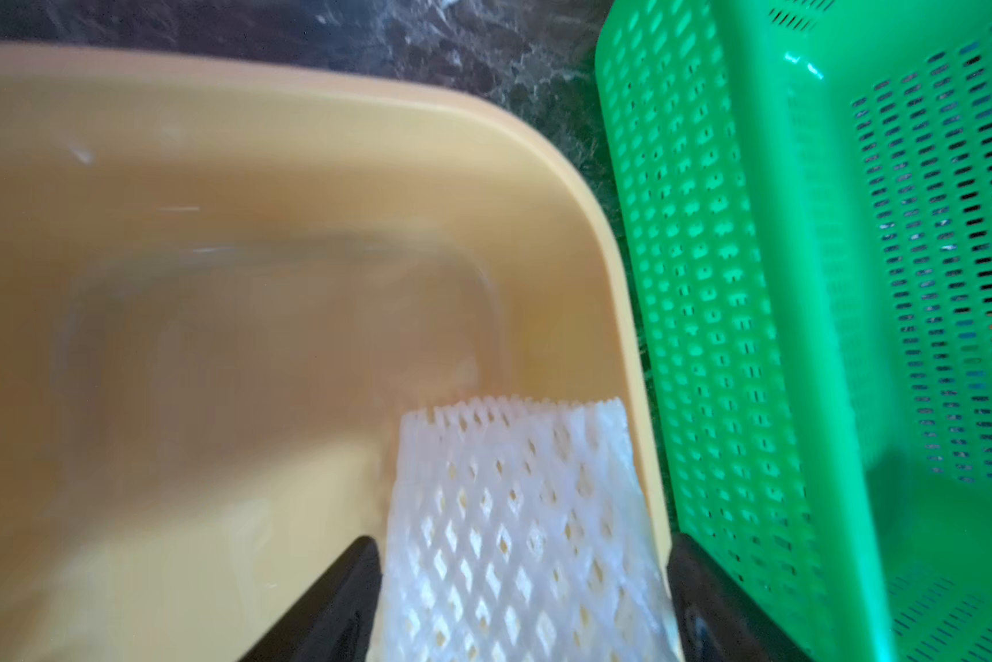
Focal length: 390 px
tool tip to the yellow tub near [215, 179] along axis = 4.4 cm
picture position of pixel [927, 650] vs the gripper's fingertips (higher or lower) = Lower
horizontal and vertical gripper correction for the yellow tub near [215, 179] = Left by 7.9 cm, then up by 7.7 cm
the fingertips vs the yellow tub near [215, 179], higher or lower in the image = Lower
